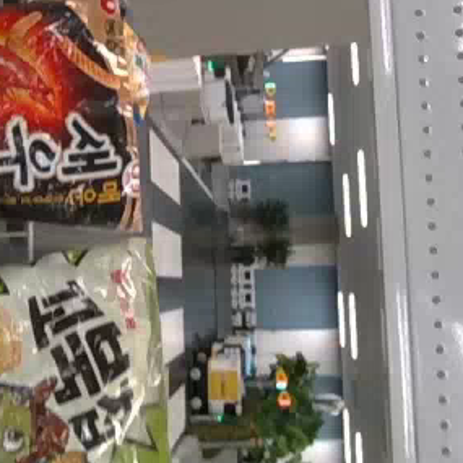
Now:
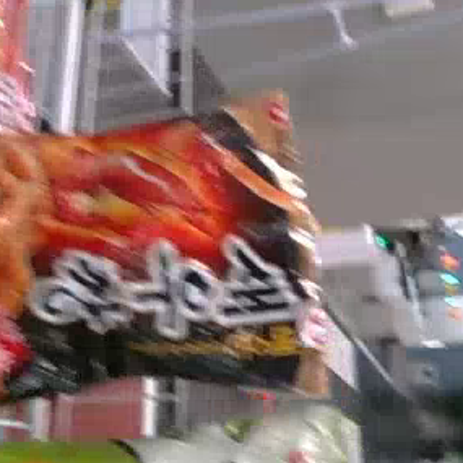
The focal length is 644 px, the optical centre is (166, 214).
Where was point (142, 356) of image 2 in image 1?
[1, 206]
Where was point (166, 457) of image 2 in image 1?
[22, 279]
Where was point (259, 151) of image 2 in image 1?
[94, 40]
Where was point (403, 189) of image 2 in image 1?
[230, 23]
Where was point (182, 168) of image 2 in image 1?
[30, 54]
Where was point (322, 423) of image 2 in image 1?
[137, 249]
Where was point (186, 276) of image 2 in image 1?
[35, 145]
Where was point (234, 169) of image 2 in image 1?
[73, 56]
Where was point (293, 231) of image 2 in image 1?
[120, 106]
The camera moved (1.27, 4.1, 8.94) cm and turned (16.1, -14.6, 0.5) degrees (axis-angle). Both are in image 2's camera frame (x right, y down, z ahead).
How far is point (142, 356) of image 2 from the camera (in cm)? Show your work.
Same point in image 1: (1, 206)
Lens distortion: small
With the camera's turn undone = (1, 206) rotated by (-16.1, 14.6, -0.5) degrees = (167, 390)
Shift in y = 390 - 356 = 34 px
Pixels from centre = 390 - 214 = 176 px
Depth = (focal length * move down - pixels from centre * move ahead) / shift = (644 * 4.1 - 176 * 8.94) / 34 = (2640.4 - 1573.44) / 34 = 1066.96 / 34 = 31.4 cm
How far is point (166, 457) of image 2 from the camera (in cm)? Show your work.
Same point in image 1: (22, 279)
Lens distortion: small
With the camera's turn undone = (22, 279) rotated by (-16.1, 14.6, -0.5) degrees = (187, 470)
Shift in x = 187 - 166 = 21 px
Pixels from centre = 187 - 166 = 21 px
Depth = (focal length * move right - pixels from centre * move ahead) / shift = (644 * 1.27 - 21 * 8.94) / 21 = (817.88 - 187.74) / 21 = 630.14 / 21 = 30.0 cm
